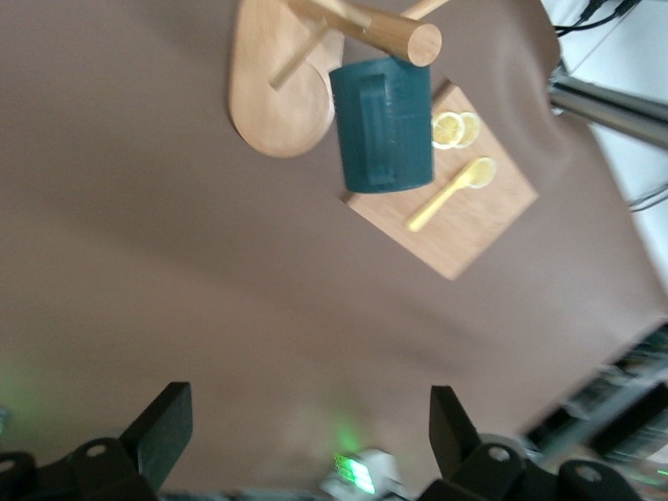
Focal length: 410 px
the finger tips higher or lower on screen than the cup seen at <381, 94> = lower
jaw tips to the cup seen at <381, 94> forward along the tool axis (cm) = 12.8
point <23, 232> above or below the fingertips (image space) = above
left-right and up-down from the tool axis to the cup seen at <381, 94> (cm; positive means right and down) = [+4.1, -16.2]
